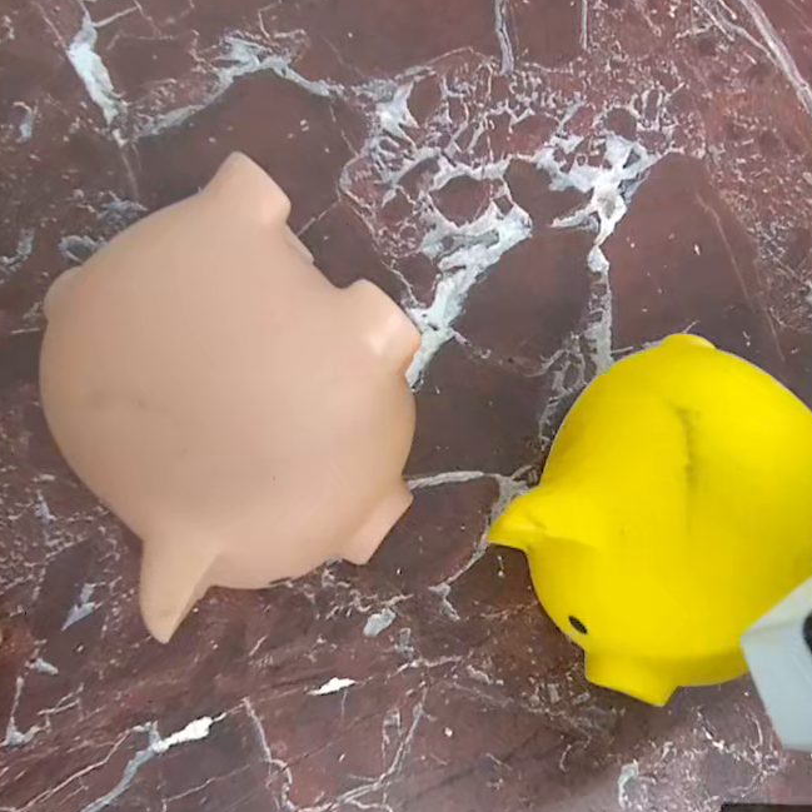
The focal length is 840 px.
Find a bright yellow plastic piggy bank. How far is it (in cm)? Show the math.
Position in the image: (669, 521)
Endpoints: (586, 650), (769, 376)
Size in the image = sqrt((769 - 586)**2 + (650 - 376)**2) = 329 px
Actual size ~ 10.3 cm
Distance from the camera = focal length * actual size / size in the image = 840 * 10.3 / 329 = 26.3 cm
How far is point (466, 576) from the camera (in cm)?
33.6
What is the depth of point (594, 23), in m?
0.400
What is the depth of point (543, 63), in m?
0.389
